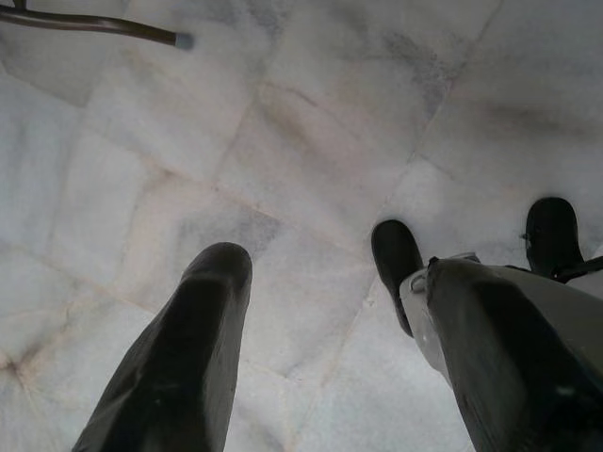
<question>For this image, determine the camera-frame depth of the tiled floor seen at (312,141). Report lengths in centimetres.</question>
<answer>63.1 cm</answer>
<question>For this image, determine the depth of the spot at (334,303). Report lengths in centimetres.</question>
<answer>64.4 cm</answer>
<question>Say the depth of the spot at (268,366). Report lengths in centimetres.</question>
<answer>66.5 cm</answer>
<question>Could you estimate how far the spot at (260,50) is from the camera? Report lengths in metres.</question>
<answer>0.633 m</answer>
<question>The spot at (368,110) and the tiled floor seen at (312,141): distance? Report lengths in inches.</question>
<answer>4.0 in</answer>
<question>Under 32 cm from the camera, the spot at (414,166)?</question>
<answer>No</answer>
